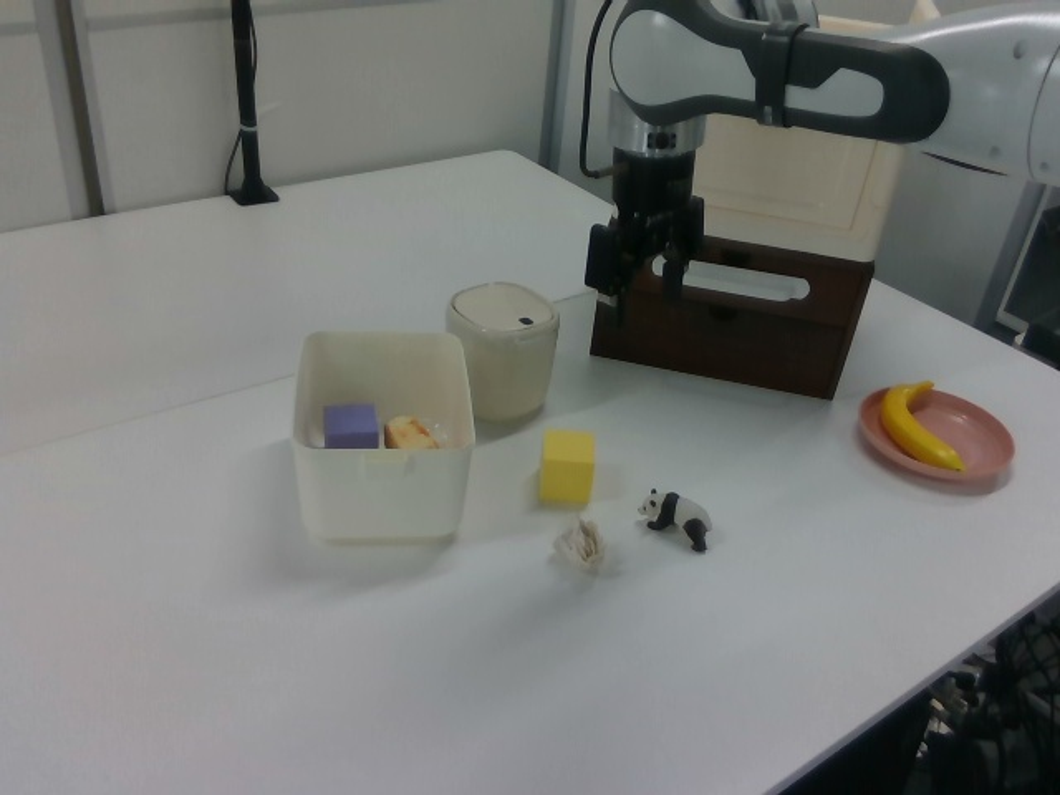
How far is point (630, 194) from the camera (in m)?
0.909
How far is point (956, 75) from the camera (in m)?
0.620
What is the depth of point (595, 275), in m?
0.932
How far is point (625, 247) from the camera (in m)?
0.945
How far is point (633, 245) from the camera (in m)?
0.932
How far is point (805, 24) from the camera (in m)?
0.775
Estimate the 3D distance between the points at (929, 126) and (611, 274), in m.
0.340
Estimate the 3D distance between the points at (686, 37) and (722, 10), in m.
0.035
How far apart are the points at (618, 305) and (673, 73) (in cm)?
27.2
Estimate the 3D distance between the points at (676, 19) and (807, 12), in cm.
13.3
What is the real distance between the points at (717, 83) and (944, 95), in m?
0.152
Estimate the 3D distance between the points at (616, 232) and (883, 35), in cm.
30.9
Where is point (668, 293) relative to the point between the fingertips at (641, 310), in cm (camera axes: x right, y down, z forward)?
3.0, -1.9, 2.6
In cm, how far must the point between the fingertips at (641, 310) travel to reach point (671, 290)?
4.5
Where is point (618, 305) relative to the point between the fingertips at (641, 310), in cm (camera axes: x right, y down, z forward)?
-2.7, 0.0, -4.9
